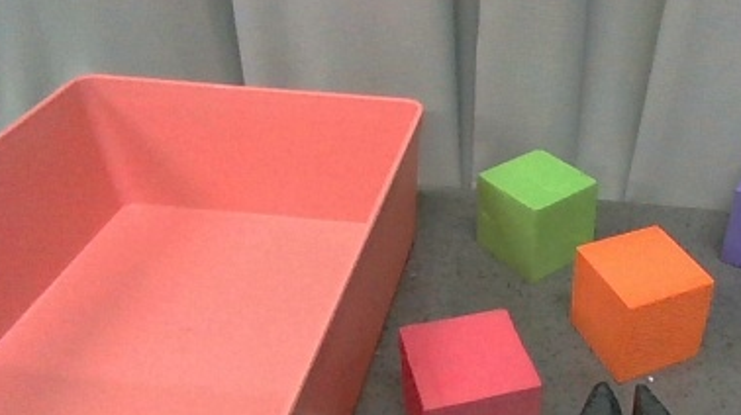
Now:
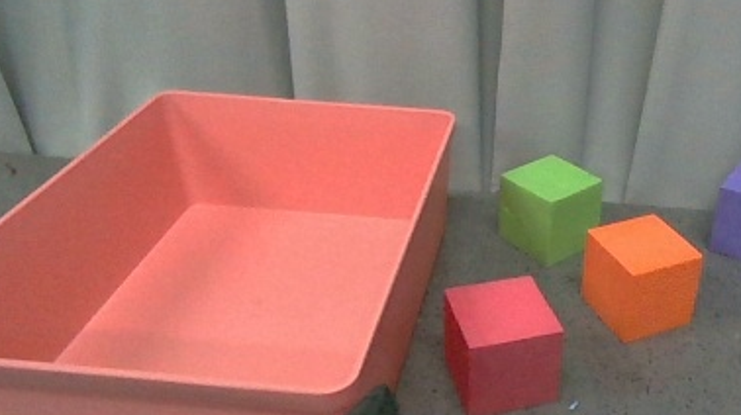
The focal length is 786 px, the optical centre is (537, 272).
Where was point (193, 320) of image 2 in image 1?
[109, 352]
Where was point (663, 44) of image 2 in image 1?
[671, 19]
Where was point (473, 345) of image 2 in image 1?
[429, 406]
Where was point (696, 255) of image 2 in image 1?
[706, 279]
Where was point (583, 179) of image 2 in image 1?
[574, 180]
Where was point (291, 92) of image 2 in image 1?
[238, 72]
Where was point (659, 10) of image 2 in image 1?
out of view
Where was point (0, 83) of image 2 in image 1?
out of view
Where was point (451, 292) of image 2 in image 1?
[408, 332]
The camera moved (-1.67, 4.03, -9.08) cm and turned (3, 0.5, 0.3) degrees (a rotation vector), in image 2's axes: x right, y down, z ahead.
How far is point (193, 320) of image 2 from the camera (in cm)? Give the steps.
Match in image 1: (109, 352)
Lens distortion: small
Corrected for the turn = (109, 352) rotated by (-3, -0.5, -0.3) degrees = (98, 397)
Disparity in x = 98 - 193 = -95 px
Pixels from centre = 98 - 537 = -439 px
Depth = (focal length * move right - pixels from centre * move ahead) / disparity = (786 * (-1.67) - (-439) * (-9.08)) / (-95) = (-1312.62 - 3986.12) / (-95) = -5298.74 / (-95) = 55.8 cm
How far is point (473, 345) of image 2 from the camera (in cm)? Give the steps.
Match in image 1: (429, 406)
Lens distortion: small
Corrected for the turn = (429, 406) rotated by (-3, -0.5, -0.3) degrees = (422, 450)
Disparity in y = 450 - 345 = 105 px
Pixels from centre = 450 - 272 = 178 px
Depth = (focal length * move down - pixels from centre * move ahead) / disparity = (786 * 4.03 - 178 * (-9.08)) / 105 = (3167.58 - (-1616.24)) / 105 = 4783.82 / 105 = 45.6 cm
